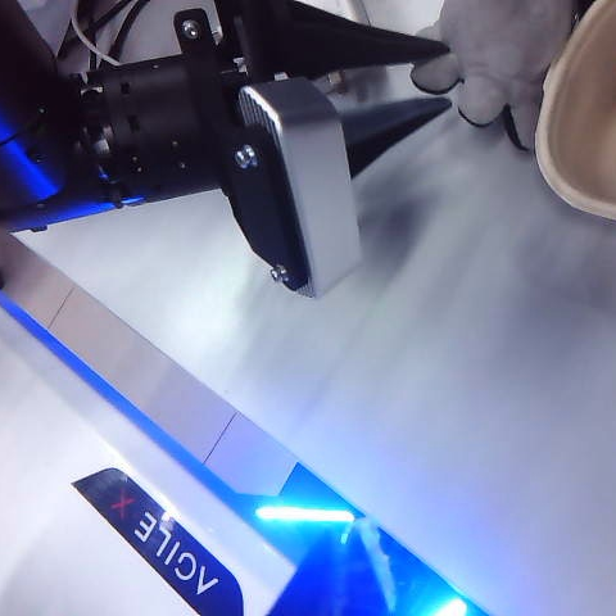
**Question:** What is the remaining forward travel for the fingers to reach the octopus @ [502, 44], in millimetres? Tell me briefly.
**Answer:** 210 mm in the pointing direction.

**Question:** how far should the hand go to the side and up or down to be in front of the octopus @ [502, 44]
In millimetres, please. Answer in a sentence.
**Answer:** Shift it 51 mm right and 46 mm up.

